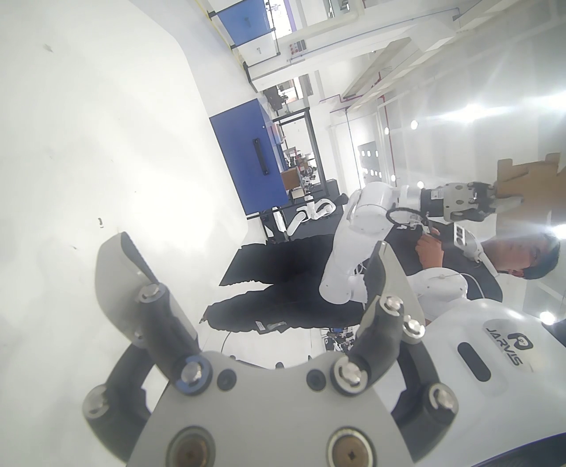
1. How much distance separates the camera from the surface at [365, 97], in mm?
6614 mm
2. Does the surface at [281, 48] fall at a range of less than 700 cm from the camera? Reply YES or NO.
YES
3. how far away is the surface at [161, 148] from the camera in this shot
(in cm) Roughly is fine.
38 cm
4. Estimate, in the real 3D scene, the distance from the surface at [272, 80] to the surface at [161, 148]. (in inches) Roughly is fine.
261 in
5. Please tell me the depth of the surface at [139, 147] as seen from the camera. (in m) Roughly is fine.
0.33 m
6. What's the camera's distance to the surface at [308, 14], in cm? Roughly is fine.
493 cm
